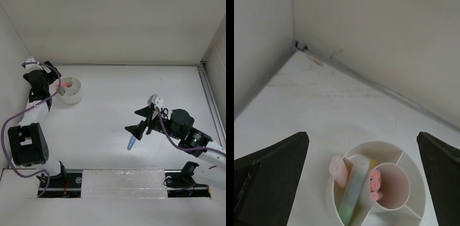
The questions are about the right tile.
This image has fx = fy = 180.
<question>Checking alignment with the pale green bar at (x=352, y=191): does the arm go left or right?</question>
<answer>Left!</answer>
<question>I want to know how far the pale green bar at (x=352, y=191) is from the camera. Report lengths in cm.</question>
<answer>25.3 cm from the camera.</answer>
